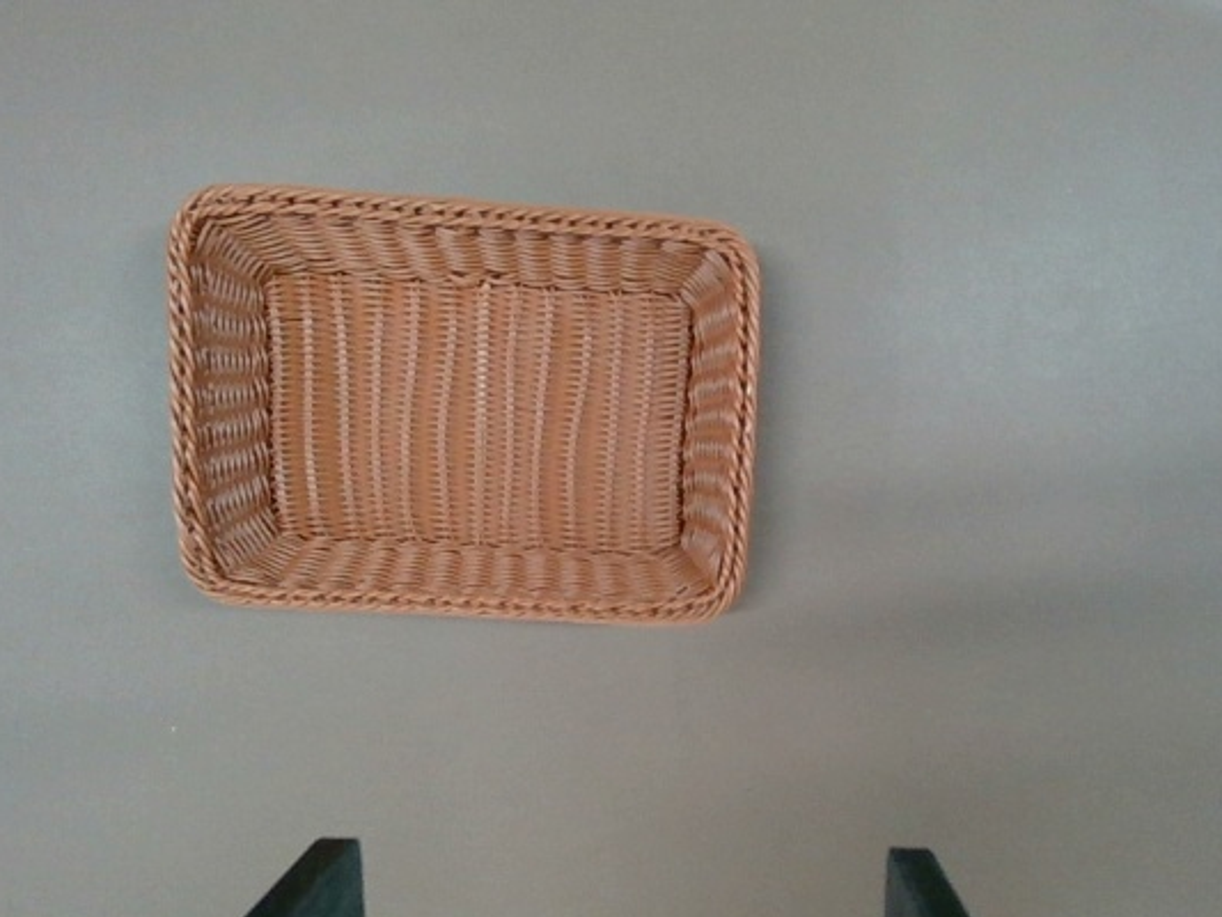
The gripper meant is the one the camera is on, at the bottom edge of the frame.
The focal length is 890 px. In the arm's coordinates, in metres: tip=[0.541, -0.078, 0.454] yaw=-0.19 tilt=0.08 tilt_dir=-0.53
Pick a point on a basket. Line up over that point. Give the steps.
Basket: pixel (464, 585)
Where the gripper would land: (616, 581)
Error right in the picture ≈ -0.098 m
Error up in the picture ≈ 0.001 m
Picture right, in the arm's axes = (cos(yaw), sin(yaw)) = (cos(-0.19), sin(-0.19)) = (0.982, -0.189)
Picture up, in the arm's axes = (-sin(yaw), cos(yaw)) = (0.189, 0.982)
Move = error right × picture right + error up × picture up = -0.098 × (0.982, -0.189) + 0.001 × (0.189, 0.982) = (-0.096, 0.020) m
Target = tip + move = (0.541, -0.078) + (-0.096, 0.020) = (0.445, -0.058) m
Distance to move = √((-0.096)² + 0.020²) = 0.098 m
Lined up to begin with (within 0.02 m)? 0.098 ≥ 0.02, so no
